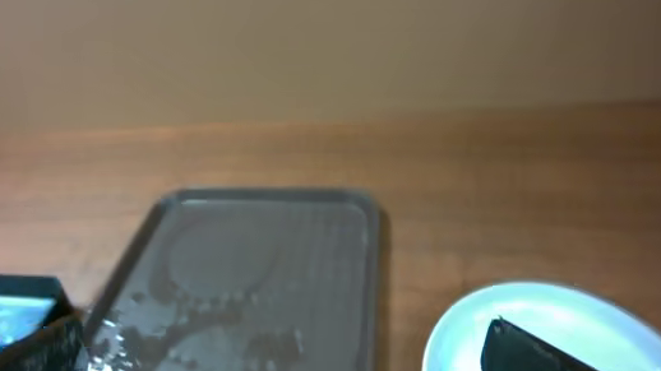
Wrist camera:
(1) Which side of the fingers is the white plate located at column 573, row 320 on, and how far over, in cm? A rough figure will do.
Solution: Around 24cm to the right.
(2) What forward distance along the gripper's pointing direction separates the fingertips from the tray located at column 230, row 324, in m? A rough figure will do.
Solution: Roughly 0.25m ahead of the tips.
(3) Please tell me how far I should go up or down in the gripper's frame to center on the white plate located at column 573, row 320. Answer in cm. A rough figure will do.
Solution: It's 17cm down.
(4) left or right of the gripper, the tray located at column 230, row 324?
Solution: Left!
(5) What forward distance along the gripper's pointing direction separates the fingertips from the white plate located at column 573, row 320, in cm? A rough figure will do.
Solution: It's 20cm.
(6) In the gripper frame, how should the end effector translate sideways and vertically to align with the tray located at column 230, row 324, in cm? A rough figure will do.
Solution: Shift 6cm to the left and 22cm down.
